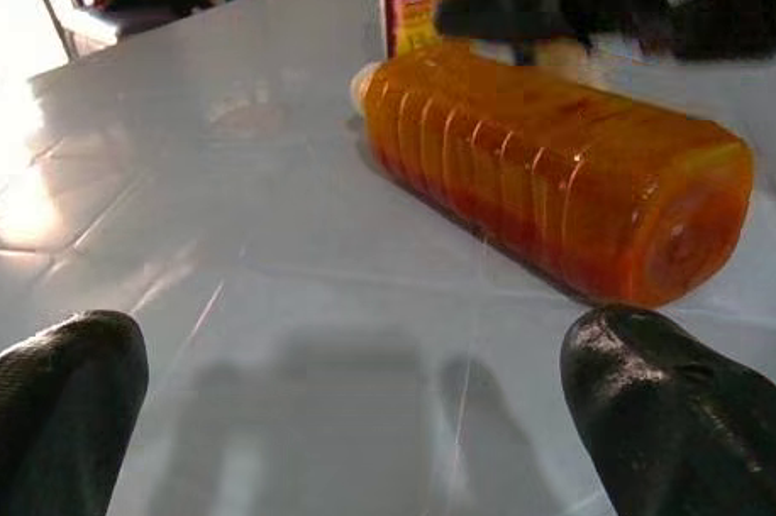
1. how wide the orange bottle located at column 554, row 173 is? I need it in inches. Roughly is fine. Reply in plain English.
The physical width of the orange bottle located at column 554, row 173 comes out to 3in.
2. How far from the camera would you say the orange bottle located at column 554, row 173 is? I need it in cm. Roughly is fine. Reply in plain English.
Looking through the camera, the orange bottle located at column 554, row 173 is about 23cm away.
